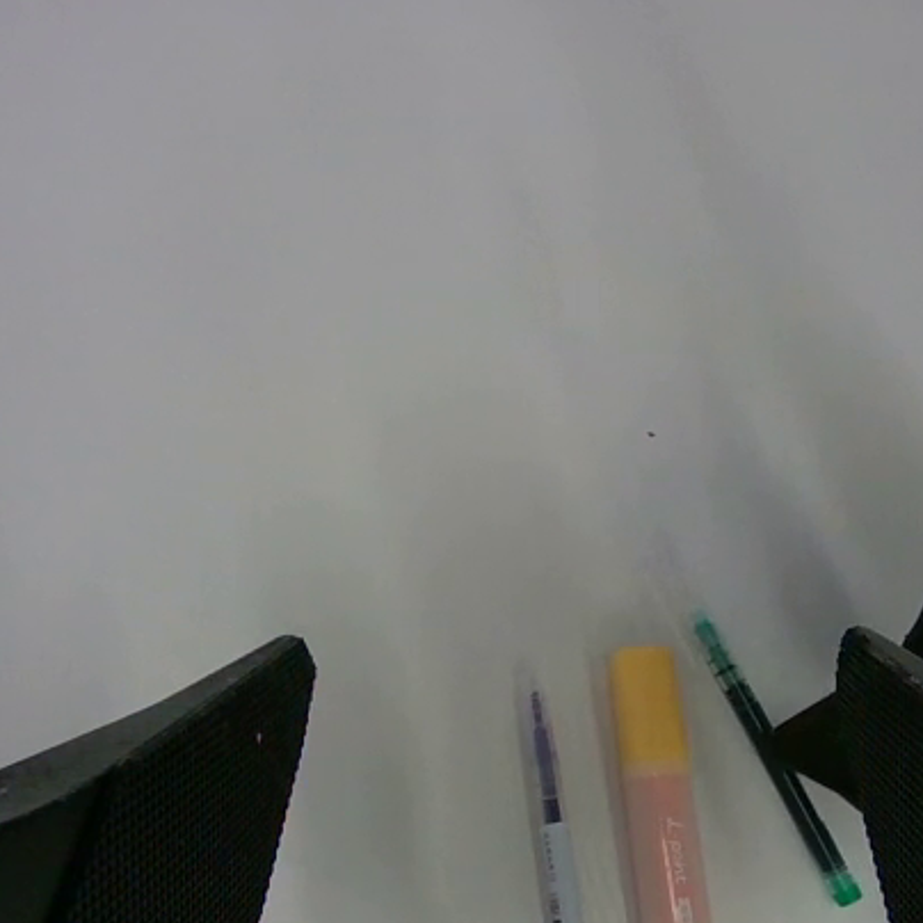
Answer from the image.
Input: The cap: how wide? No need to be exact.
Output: 2 centimetres.
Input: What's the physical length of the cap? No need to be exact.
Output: 4 centimetres.
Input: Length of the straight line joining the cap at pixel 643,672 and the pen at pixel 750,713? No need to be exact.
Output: 5 centimetres.
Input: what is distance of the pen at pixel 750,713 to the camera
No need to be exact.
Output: 33 centimetres.
